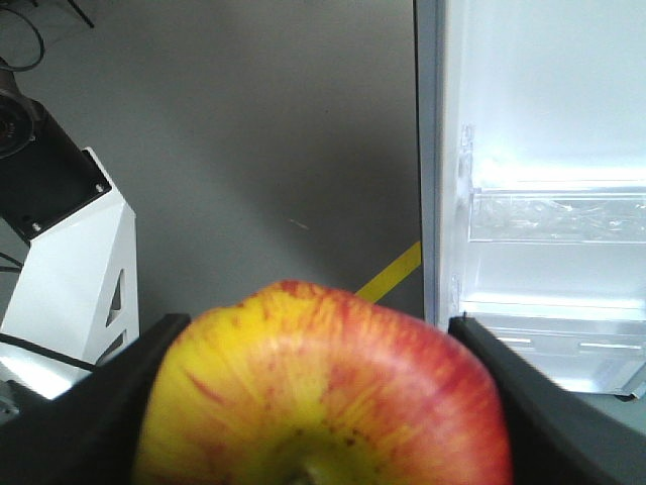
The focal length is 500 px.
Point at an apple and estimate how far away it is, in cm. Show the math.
Location: (306, 383)
Opposite edges: (155, 382), (493, 382)
Size in the image = 493 − 155 = 338 px
Physical size ≈ 5.9 cm
Distance from the camera = focal length × physical size / size in the image = 500 × 5.9 / 338 = 8.7 cm
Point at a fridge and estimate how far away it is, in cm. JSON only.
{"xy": [532, 85], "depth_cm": 43.0}
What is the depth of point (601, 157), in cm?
48.7
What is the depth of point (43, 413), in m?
0.074
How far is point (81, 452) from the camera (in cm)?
6.4
